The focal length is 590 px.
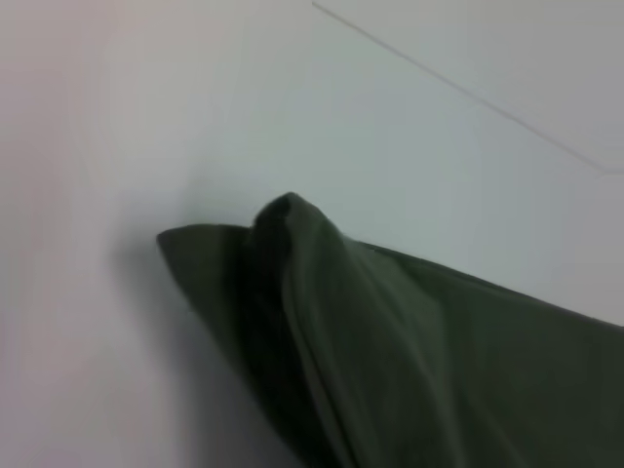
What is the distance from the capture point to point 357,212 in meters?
0.317

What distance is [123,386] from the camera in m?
0.217

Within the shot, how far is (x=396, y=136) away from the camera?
0.360m

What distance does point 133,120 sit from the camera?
0.860 ft

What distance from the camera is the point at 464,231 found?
1.180ft

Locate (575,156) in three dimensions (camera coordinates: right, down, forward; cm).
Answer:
(20.9, -6.3, 46.5)

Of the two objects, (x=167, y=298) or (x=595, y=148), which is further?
(x=595, y=148)

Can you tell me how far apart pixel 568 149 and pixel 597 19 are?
0.733 feet

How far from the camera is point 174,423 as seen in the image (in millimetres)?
223

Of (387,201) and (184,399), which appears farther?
(387,201)

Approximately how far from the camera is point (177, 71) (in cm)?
28.7

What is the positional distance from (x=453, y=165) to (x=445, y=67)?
0.265 ft

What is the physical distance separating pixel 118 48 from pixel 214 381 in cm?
15.6

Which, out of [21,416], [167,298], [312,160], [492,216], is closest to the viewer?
[21,416]

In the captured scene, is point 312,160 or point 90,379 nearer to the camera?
point 90,379

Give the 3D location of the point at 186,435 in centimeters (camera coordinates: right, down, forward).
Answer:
(-4.4, 7.4, 22.4)

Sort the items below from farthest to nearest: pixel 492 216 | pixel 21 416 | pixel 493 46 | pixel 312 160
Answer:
pixel 493 46 > pixel 492 216 > pixel 312 160 > pixel 21 416

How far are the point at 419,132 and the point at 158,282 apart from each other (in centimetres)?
20.6

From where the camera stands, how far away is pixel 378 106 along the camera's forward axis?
0.362 meters

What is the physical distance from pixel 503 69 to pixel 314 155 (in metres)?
0.220

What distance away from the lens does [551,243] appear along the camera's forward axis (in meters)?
0.405

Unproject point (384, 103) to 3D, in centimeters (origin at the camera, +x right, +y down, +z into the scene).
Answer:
(4.9, -8.3, 36.6)

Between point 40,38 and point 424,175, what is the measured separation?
0.715 ft
